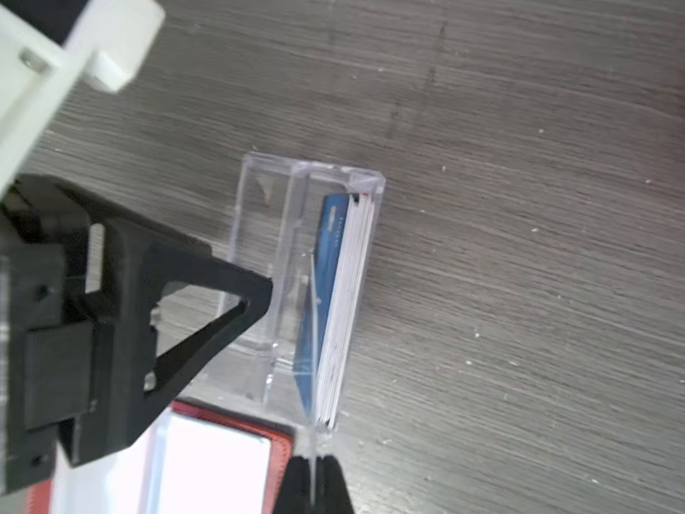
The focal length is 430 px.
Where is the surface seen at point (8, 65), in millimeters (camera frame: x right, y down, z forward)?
(-90, -48, 108)

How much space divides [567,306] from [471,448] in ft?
0.273

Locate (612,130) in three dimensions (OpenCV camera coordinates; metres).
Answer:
(0.130, -0.058, 0.212)

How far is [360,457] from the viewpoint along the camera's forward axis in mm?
238

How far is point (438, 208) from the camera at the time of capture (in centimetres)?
22.5

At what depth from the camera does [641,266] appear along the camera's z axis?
8.41 inches

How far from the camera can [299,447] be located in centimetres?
24.2

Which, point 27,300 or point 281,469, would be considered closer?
point 27,300

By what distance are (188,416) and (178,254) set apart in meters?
0.144

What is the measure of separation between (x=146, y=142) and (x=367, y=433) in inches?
7.85

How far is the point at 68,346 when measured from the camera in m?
0.115

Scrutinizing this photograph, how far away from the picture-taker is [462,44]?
218 millimetres

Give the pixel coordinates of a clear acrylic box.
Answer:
(262,243)

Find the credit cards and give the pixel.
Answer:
(339, 302)

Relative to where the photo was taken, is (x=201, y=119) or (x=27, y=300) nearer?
(x=27, y=300)

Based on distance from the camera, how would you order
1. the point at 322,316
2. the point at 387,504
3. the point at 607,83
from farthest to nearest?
1. the point at 387,504
2. the point at 607,83
3. the point at 322,316

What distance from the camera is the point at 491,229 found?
22.2cm

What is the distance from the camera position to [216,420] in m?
0.247

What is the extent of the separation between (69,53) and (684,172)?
0.256 meters
